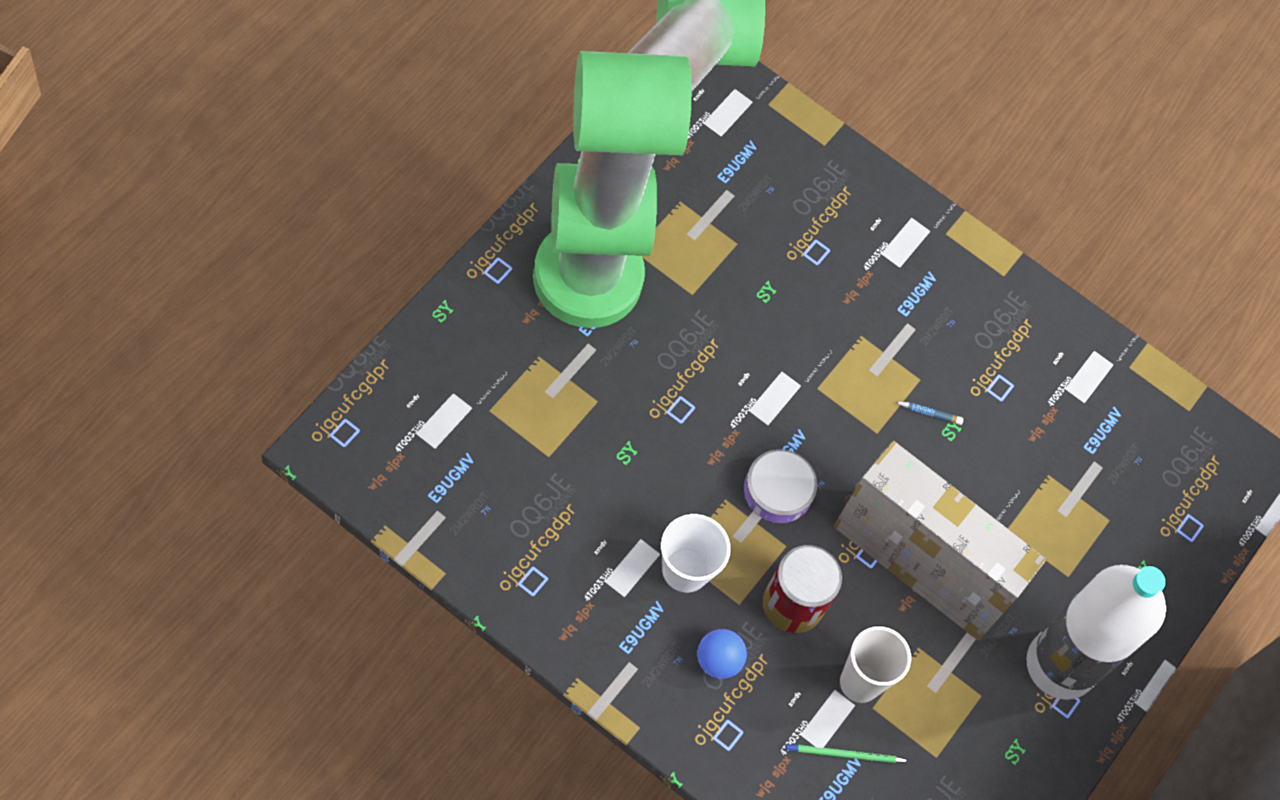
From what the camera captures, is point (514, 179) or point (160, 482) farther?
point (514, 179)

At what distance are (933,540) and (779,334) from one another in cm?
38.2

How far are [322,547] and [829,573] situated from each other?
0.970 m

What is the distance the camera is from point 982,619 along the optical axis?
8.239 ft

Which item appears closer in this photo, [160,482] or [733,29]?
[733,29]

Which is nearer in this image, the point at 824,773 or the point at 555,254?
the point at 824,773

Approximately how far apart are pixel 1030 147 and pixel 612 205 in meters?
1.359

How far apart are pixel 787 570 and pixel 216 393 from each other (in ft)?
3.715

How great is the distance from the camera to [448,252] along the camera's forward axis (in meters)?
3.362

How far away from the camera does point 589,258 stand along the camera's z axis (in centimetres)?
255.5

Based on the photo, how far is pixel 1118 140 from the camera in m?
3.603

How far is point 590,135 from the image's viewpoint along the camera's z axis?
2.232 meters

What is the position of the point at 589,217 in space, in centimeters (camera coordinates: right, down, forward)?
(-5.8, -21.0, 246.4)

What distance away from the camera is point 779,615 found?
2.499 meters

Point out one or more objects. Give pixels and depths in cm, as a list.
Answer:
- box (937, 541): 244.1 cm
- cup (693, 552): 255.7 cm

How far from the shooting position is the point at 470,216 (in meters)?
3.392

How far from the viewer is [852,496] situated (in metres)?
2.502

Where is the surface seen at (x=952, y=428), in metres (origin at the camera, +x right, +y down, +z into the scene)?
(0.390, 0.036, 2.671)
